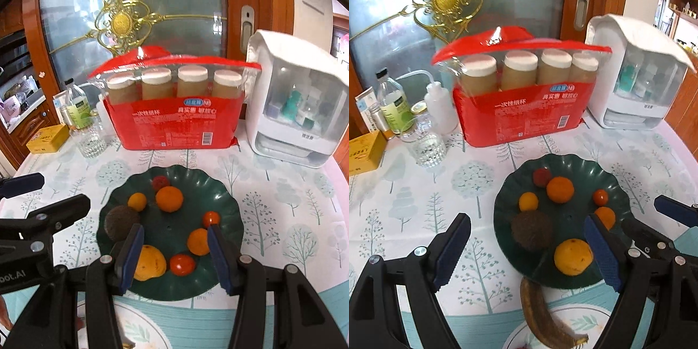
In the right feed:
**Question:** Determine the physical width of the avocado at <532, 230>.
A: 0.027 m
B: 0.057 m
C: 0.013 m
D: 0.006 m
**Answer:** B

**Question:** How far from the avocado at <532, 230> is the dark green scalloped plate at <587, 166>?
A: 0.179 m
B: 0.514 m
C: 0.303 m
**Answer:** A

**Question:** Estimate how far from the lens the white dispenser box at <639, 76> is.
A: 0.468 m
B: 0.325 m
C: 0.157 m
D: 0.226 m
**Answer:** B

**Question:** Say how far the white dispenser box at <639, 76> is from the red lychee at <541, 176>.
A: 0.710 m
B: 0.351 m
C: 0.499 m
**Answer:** B

